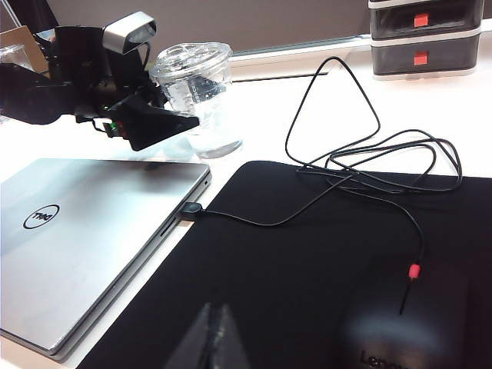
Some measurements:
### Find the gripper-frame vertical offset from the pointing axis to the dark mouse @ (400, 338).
down by 7.5 centimeters

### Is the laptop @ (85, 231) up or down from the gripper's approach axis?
down

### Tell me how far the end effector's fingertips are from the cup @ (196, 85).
32.3 centimeters

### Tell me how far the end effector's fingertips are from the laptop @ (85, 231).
29.3 centimeters

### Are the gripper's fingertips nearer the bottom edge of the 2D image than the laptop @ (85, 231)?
yes

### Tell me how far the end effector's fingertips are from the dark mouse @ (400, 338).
12.1 centimeters

